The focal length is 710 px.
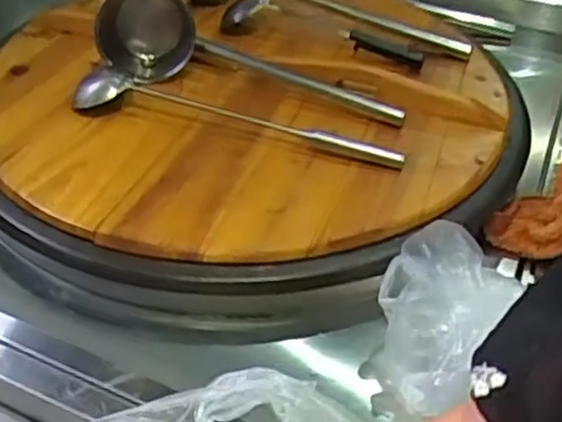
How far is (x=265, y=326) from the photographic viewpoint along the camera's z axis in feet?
2.624

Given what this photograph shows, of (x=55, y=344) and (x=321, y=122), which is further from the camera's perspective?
(x=321, y=122)

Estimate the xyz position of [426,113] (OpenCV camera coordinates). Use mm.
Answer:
(198, -133, 977)

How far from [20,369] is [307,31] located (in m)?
0.718

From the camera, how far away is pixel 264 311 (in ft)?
2.622

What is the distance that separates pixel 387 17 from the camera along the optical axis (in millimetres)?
1149

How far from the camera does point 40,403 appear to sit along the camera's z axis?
0.673m

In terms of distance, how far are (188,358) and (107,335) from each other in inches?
3.75

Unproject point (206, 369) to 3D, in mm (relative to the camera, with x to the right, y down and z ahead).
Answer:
(-83, 174, 793)

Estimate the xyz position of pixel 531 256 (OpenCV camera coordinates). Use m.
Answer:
(0.305, 0.055, 0.896)

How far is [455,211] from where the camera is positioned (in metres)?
0.866

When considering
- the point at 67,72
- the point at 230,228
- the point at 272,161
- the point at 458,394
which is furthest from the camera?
the point at 67,72

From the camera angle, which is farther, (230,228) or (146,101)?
(146,101)

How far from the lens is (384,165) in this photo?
89.9cm

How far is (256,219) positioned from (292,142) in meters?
0.145

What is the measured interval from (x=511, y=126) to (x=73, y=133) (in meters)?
0.597

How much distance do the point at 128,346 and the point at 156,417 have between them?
12.04 inches

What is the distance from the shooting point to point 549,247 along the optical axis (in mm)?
886

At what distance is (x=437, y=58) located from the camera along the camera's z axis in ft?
3.644

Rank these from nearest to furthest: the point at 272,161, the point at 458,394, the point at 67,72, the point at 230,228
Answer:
the point at 458,394 → the point at 230,228 → the point at 272,161 → the point at 67,72

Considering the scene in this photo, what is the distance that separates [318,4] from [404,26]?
14.7 centimetres

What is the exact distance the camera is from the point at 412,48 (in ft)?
3.640

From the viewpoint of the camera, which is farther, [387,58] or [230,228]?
[387,58]
